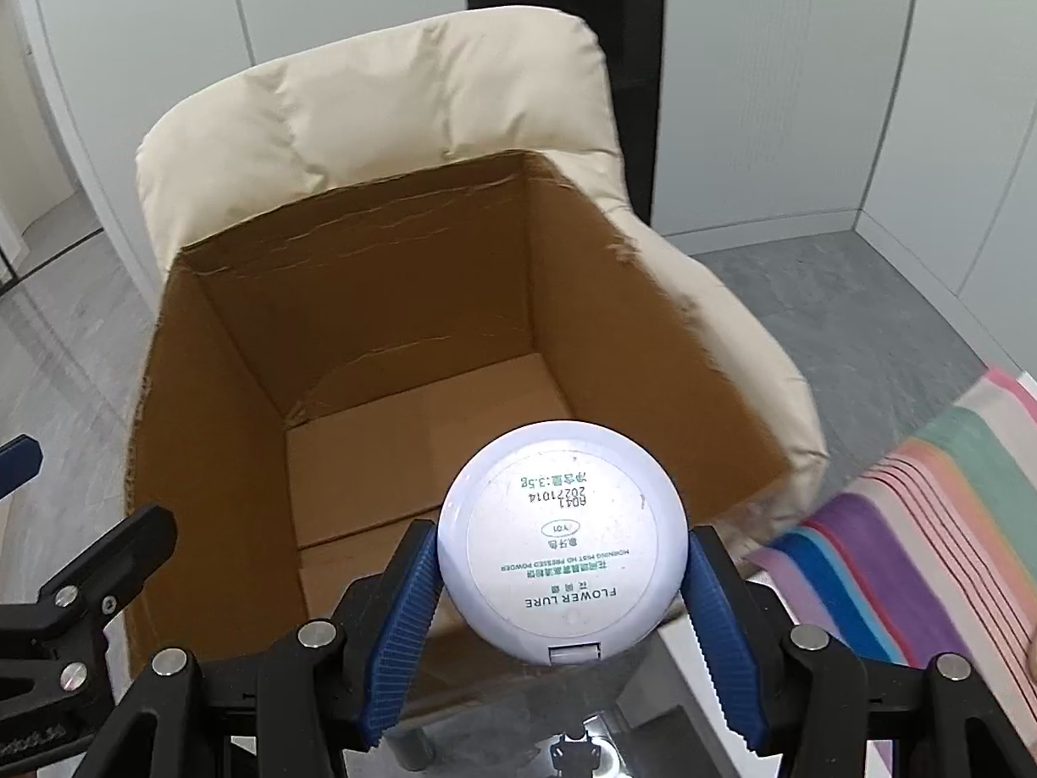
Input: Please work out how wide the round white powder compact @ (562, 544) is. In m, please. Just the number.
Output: 0.05
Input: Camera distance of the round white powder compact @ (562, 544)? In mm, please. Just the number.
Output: 108
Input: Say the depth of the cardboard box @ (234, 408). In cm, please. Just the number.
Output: 34
